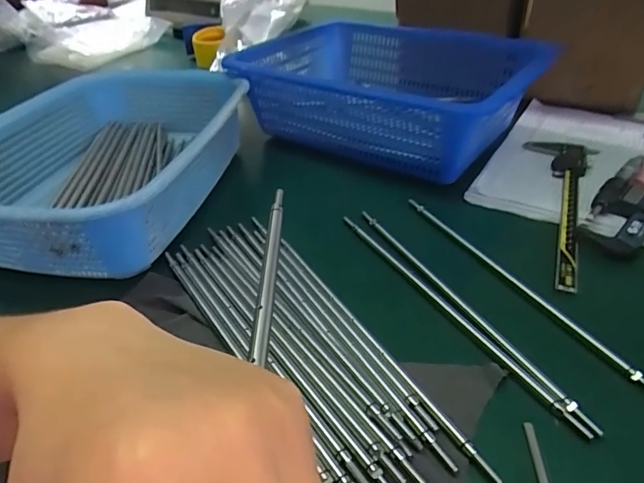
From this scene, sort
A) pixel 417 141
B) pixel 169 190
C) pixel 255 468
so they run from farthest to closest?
pixel 417 141 → pixel 169 190 → pixel 255 468

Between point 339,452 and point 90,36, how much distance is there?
2.928 ft

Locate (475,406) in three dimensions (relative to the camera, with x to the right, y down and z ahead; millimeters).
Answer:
(100, 107, 309)

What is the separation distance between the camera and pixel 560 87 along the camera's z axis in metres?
0.644

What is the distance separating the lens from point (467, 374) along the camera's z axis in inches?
12.90

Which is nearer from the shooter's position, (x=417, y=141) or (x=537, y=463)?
(x=537, y=463)

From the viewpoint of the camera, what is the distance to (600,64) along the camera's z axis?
59.3 centimetres

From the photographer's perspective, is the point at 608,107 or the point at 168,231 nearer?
the point at 168,231

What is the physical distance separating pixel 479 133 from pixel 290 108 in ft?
0.749

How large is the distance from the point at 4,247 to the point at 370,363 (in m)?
0.315

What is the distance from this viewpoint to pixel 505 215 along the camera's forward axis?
1.560 feet

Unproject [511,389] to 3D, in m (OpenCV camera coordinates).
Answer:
(0.127, 0.099, 0.318)

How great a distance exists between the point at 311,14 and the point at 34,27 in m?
0.558

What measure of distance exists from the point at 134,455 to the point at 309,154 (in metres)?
0.536

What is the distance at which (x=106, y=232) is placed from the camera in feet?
1.220

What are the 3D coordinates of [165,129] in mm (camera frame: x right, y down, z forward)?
(-205, -147, 621)

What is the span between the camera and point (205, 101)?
0.594 m

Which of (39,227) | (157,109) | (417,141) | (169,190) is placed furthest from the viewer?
(157,109)

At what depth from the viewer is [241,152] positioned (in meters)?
0.642

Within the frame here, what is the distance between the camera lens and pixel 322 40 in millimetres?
706

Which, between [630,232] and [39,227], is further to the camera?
[630,232]

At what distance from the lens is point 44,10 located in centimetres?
94.0

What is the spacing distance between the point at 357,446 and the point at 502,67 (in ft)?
1.750
